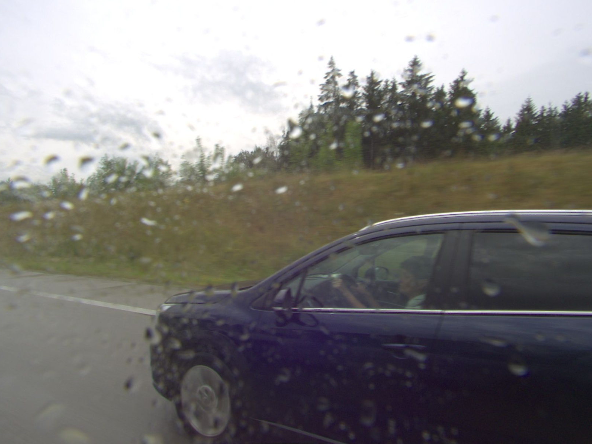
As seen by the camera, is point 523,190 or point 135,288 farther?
point 523,190

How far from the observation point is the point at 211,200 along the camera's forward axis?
2091 centimetres

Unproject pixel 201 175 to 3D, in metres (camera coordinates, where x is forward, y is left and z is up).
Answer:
(26.78, 7.03, 3.35)

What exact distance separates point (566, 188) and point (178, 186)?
67.9 feet

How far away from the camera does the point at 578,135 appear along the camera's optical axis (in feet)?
181

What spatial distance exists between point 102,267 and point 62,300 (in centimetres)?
902

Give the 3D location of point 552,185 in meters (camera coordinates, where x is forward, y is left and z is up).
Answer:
(12.62, -8.62, 1.16)

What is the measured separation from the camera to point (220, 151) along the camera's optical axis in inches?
1078

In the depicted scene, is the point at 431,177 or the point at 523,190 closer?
the point at 523,190

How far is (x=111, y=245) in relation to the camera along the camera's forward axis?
1964 cm

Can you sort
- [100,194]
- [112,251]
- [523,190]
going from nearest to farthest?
[523,190], [112,251], [100,194]

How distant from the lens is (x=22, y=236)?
84.8 feet

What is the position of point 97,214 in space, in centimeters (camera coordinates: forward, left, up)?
(2561, 1429, 56)

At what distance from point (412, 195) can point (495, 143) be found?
1909 inches

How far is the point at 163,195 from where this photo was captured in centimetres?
2378

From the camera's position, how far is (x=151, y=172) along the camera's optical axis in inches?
1150

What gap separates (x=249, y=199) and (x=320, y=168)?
15.2ft

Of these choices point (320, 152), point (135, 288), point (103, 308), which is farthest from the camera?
point (320, 152)

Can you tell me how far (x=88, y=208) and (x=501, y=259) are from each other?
30394 mm

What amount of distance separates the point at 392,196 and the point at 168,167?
22348 mm

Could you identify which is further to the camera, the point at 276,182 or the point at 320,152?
the point at 320,152

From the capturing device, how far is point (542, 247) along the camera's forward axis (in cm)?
173

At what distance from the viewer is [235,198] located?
64.9ft
